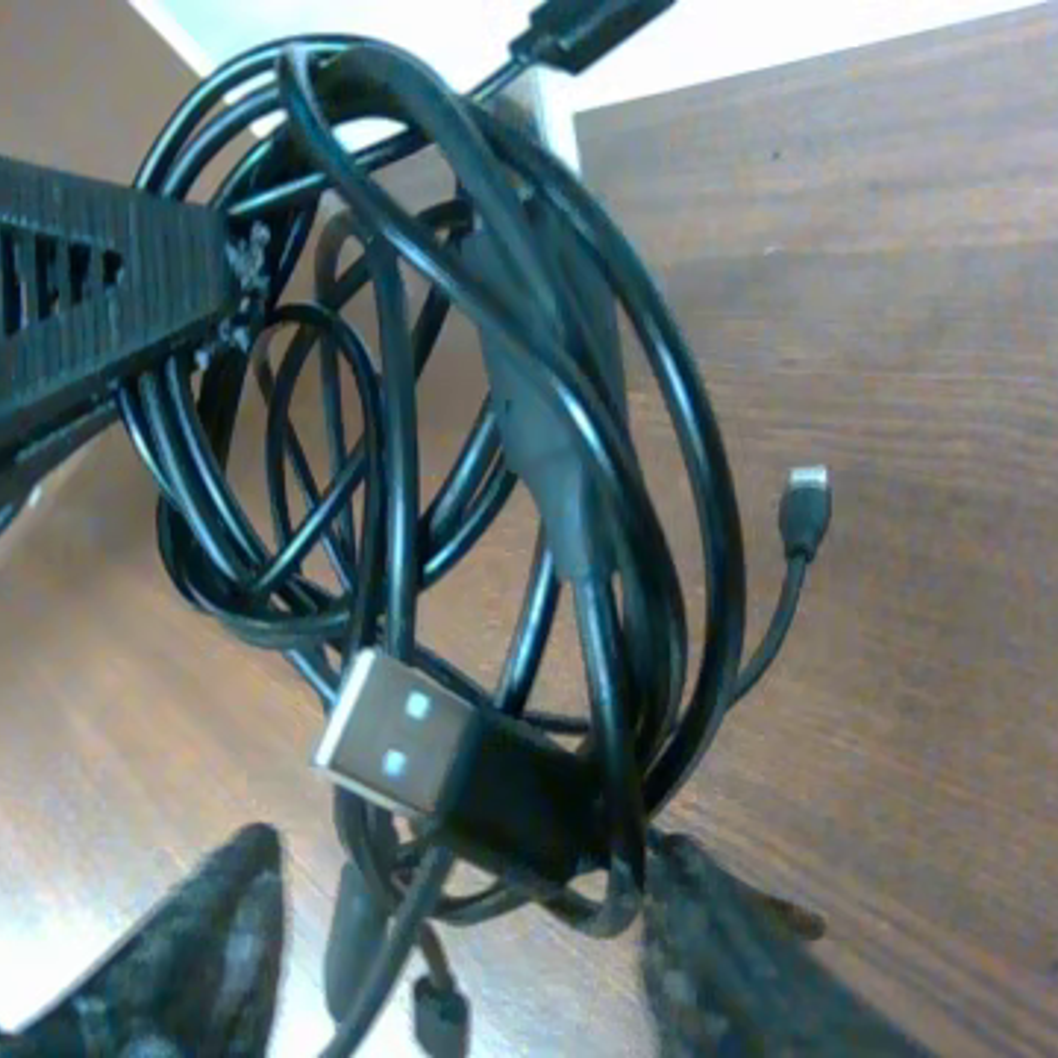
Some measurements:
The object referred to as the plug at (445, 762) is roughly 0.04 m long.
